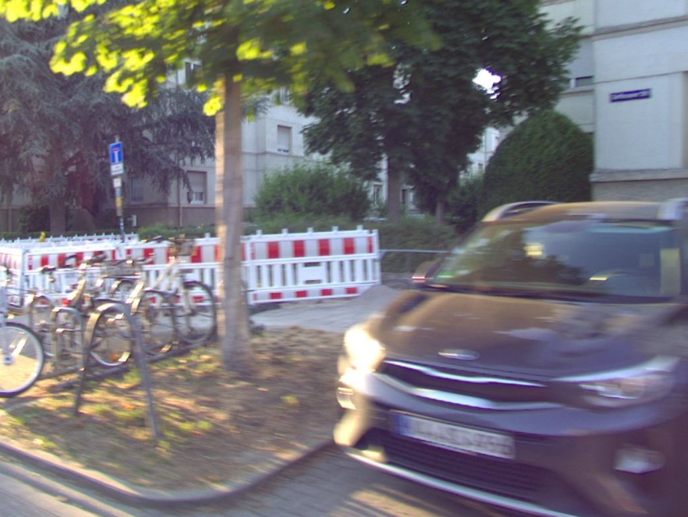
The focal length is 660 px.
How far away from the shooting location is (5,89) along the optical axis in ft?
71.1

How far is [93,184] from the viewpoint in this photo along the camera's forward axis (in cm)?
2626

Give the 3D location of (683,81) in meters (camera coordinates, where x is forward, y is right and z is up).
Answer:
(14.64, 6.70, 3.49)

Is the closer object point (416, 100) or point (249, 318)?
point (249, 318)

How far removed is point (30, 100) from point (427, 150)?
15.1 metres

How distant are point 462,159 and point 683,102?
461 cm

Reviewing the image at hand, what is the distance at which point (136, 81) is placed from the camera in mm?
5785

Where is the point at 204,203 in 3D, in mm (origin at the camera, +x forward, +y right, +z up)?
(34396, -7419, 2800)

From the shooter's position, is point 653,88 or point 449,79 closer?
point 449,79

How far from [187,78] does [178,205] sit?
28.0m

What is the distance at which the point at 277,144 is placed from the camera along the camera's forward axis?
3914 cm

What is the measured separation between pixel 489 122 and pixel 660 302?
32.2 feet

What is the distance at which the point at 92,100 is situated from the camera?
19653 mm

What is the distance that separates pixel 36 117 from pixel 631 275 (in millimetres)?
19763

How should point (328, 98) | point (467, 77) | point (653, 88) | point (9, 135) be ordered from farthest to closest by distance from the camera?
point (328, 98)
point (9, 135)
point (653, 88)
point (467, 77)

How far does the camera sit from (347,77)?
619 cm

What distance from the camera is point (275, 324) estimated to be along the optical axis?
8.41m

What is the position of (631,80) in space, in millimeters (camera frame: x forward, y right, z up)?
(15092, 5922, 3668)

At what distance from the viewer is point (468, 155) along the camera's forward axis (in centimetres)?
1389

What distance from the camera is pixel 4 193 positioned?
2302 centimetres

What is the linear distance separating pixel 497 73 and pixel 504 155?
741 centimetres

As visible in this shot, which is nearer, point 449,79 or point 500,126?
point 449,79

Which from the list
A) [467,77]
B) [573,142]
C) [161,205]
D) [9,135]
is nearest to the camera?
[467,77]
